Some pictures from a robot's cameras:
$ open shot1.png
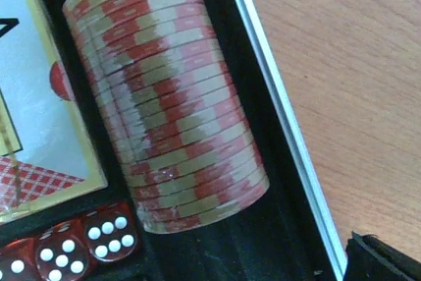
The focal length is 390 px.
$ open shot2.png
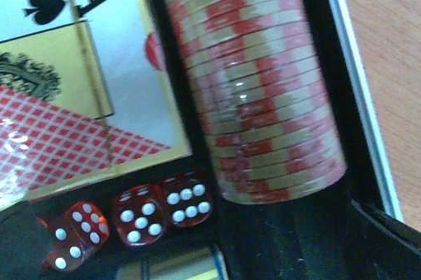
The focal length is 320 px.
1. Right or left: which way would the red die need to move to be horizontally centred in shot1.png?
Right
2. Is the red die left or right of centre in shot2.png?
Left
